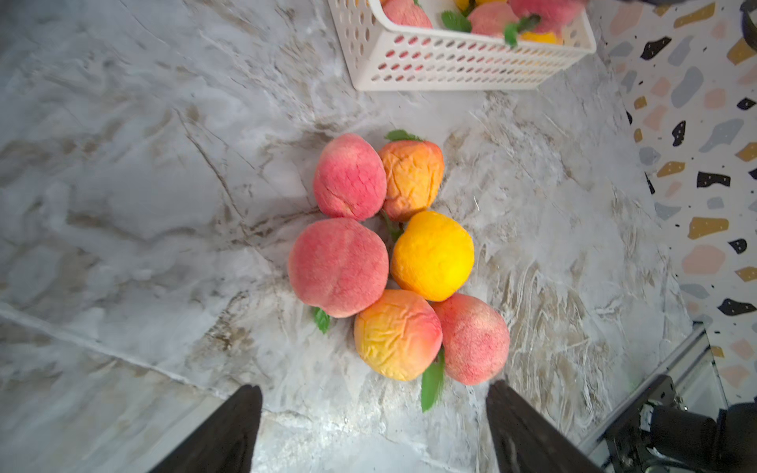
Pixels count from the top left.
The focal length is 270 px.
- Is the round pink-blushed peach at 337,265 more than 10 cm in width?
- no
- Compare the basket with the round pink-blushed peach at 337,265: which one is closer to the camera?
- the round pink-blushed peach
